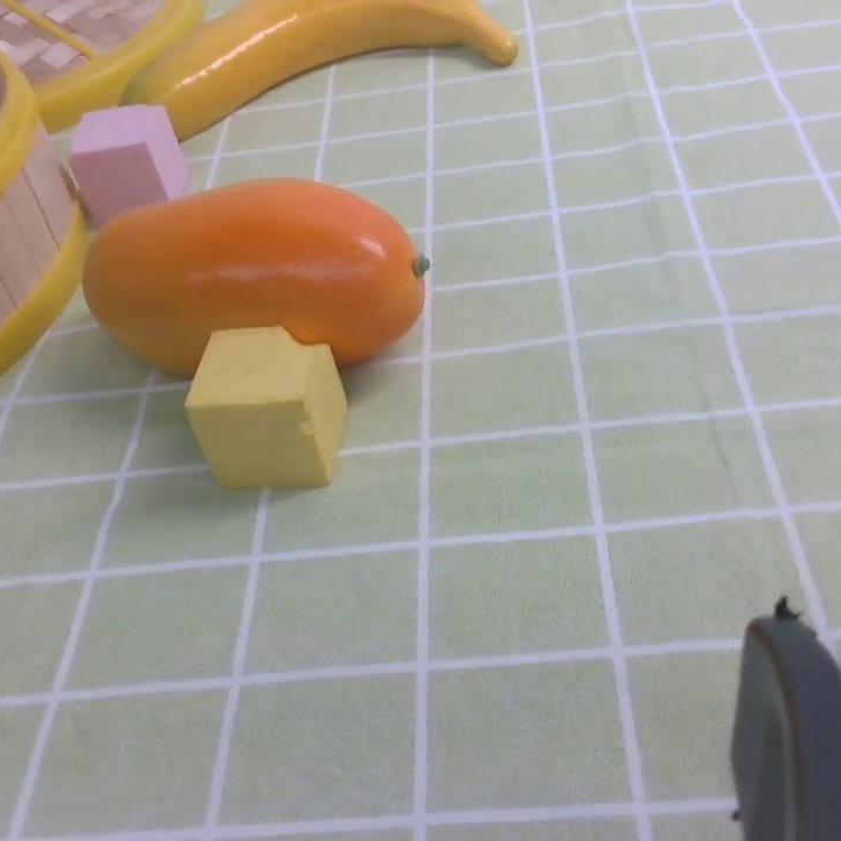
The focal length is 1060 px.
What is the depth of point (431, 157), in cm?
45.5
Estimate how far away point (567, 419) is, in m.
0.328
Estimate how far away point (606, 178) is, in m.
0.419
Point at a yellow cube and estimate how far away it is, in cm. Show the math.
Pixel: (266, 405)
Opposite edges: (264, 327), (267, 487)
Apparent size = sqrt((267 - 264)^2 + (487 - 327)^2) = 160 px
Actual size: about 5.0 cm
Depth = focal length * actual size / apparent size = 1060 * 5.0 / 160 = 33.1 cm
